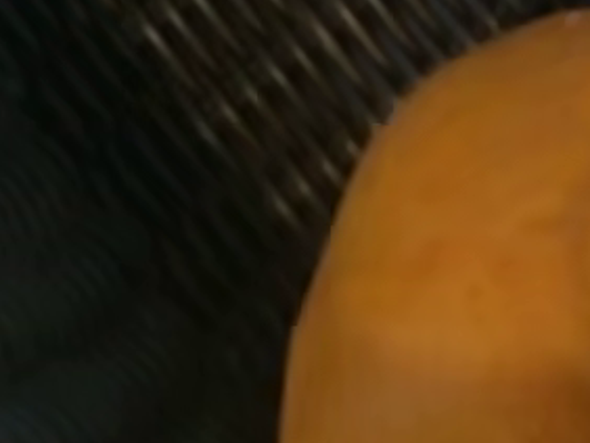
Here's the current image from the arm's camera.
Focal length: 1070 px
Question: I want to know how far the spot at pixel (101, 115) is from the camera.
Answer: Approximately 217 millimetres.

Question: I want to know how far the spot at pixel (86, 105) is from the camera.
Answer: Approximately 218 millimetres.

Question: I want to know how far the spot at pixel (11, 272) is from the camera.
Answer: Approximately 171 millimetres.

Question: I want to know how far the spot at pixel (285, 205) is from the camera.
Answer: Approximately 214 millimetres.

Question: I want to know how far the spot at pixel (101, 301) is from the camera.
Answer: Approximately 188 millimetres.

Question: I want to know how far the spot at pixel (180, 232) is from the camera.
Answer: Approximately 214 millimetres.

